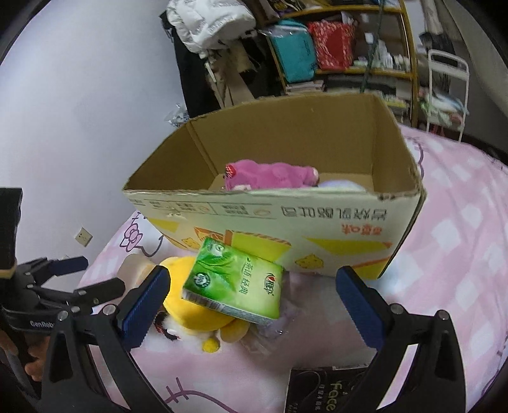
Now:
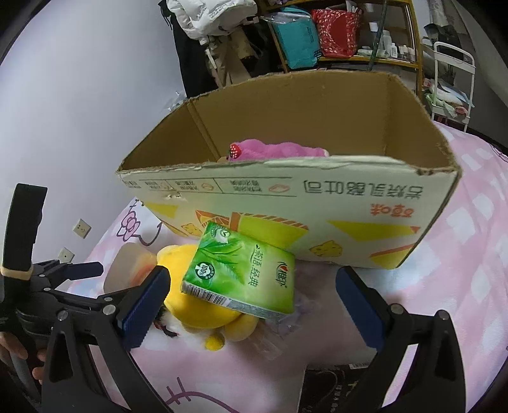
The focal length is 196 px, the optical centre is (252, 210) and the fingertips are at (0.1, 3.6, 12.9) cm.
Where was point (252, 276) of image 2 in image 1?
[242, 285]
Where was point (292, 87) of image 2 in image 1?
[284, 110]
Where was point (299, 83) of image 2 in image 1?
[290, 106]
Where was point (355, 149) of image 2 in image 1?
[344, 166]
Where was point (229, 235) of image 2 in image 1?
[223, 249]
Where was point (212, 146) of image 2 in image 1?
[210, 163]
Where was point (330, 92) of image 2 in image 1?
[318, 115]
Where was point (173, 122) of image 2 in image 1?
[173, 142]
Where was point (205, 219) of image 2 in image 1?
[203, 234]
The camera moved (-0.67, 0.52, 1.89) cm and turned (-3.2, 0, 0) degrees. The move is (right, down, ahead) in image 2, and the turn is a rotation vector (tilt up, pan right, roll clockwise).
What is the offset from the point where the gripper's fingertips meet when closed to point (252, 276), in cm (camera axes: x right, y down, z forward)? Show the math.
In image 1: (242, 285)
Lens distortion: small
Corrected for the turn = (242, 285) rotated by (3.2, 0, 0) degrees = (242, 273)
Parallax in x = 242 - 252 = -10 px
Pixels from centre = 242 - 252 = -10 px
Depth = (focal length * move right - pixels from centre * move ahead) / parallax = (196 * (-0.67) - (-10) * 1.89) / (-10) = (-131.32 - (-18.9)) / (-10) = -112.42 / (-10) = 11.2 cm
Right of the camera = (x - centre x) * depth / focal length = (252 - 252) * 11.2 / 196 = 0.0 cm
Down from the camera = (y - centre y) * depth / focal length = (276 - 210) * 11.2 / 196 = 3.8 cm
From the fingertips = (right, down, depth) - fingertips = (0.0, 3.8, 11.2) - (0.1, 3.6, 12.9) = (-0.1, 0.2, -1.7) cm
Between the fingers? yes
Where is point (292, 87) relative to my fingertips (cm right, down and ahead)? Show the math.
In image 1: (284, 110)
Lens distortion: too large to triangulate
Estimated depth ~ 16.8 cm
Right of the camera ~ 4.1 cm
Down from the camera ~ -12.5 cm
From the fingertips = (right, down, depth) - fingertips = (4.1, -12.5, 16.8) - (0.1, 3.6, 12.9) = (4.0, -16.1, 3.9) cm
Between the fingers? no
